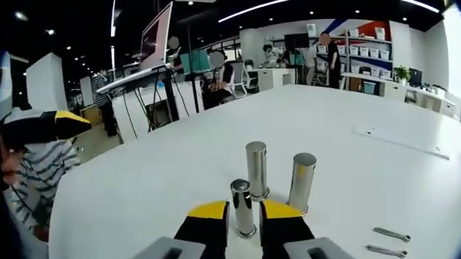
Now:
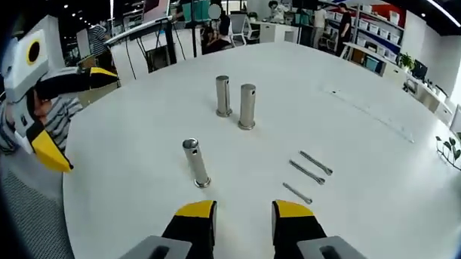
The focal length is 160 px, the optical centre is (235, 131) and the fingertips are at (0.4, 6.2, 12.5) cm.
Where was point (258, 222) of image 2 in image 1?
out of view
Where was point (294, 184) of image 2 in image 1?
out of view
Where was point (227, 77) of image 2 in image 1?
[263, 144]
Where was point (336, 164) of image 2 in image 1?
[408, 226]
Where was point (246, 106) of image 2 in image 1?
[301, 185]
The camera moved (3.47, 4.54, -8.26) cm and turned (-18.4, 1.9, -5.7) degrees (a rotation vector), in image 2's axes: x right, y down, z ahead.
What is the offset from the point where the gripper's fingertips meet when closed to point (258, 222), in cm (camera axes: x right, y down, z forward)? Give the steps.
Same point in image 1: out of view, so can't triangulate
Depth ≈ 13.5 cm
Right of the camera ≈ 2.2 cm
Down from the camera ≈ 8.8 cm
From the fingertips = (right, down, depth) - fingertips = (2.2, 8.8, 13.5) - (0.4, 6.2, 12.5) = (1.8, 2.6, 1.0) cm
Between the fingers? no
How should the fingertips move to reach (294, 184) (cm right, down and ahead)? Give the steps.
Same point in image 1: out of view, so can't triangulate
Depth ≈ 16.5 cm
Right of the camera ≈ 6.7 cm
Down from the camera ≈ 6.0 cm
From the fingertips = (right, down, depth) - fingertips = (6.7, 6.0, 16.5) - (0.4, 6.2, 12.5) = (6.3, -0.2, 4.0) cm
Between the fingers? no
